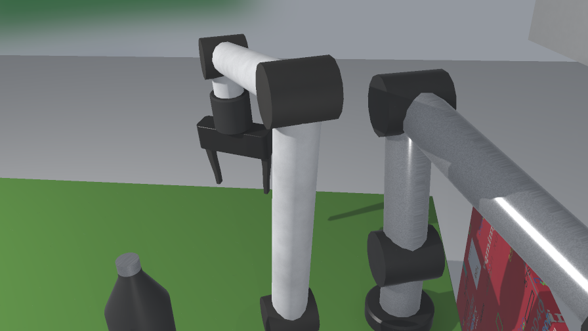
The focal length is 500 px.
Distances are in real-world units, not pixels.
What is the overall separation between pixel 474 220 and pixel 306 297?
0.736m

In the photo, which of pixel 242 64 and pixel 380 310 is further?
pixel 380 310

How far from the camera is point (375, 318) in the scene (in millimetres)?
930

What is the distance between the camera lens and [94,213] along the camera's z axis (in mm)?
1320

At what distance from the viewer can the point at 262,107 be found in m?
0.560

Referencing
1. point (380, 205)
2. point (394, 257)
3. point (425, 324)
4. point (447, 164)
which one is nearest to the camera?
point (447, 164)

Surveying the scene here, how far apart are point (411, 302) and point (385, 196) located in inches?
8.31

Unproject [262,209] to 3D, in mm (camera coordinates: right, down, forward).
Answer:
(-83, 116, 1317)

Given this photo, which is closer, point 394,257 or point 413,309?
point 394,257

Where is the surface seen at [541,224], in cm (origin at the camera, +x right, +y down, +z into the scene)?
(27.5, 6.5, 56.2)

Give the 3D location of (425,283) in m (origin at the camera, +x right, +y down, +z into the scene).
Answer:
(0.276, 0.247, 1.056)

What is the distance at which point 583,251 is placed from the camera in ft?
1.728

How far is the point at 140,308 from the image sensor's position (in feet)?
2.165

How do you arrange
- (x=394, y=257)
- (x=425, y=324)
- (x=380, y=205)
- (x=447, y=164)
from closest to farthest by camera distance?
1. (x=447, y=164)
2. (x=394, y=257)
3. (x=425, y=324)
4. (x=380, y=205)

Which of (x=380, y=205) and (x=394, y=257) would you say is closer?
(x=394, y=257)

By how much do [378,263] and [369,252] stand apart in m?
0.050

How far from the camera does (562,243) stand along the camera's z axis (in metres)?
0.540

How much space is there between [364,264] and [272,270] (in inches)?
16.74

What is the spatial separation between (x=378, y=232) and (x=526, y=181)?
323 millimetres

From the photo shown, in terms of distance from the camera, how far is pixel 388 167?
828 mm

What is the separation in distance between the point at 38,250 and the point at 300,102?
3.082 ft

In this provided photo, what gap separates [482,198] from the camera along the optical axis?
0.627 metres

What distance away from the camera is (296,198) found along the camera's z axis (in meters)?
0.620
